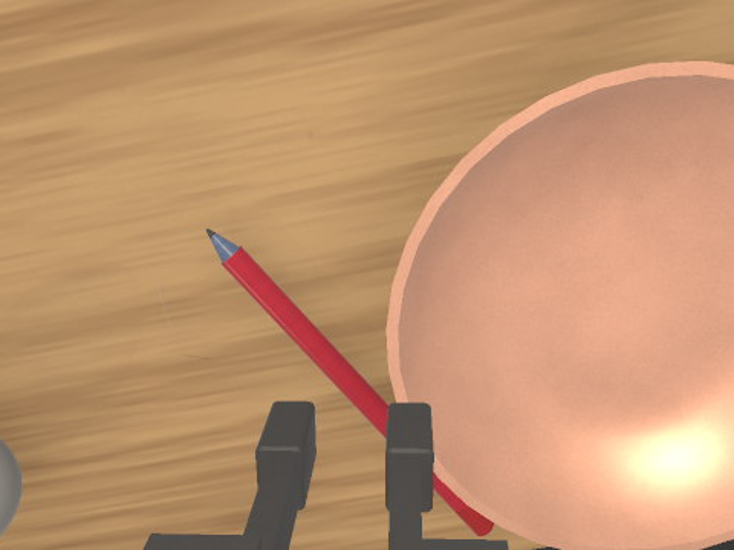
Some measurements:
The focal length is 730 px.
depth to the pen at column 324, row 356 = 21.2 cm
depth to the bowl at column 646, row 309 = 20.7 cm
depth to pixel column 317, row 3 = 18.7 cm
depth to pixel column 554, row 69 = 19.0 cm
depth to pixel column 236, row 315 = 21.7 cm
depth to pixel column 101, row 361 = 22.3 cm
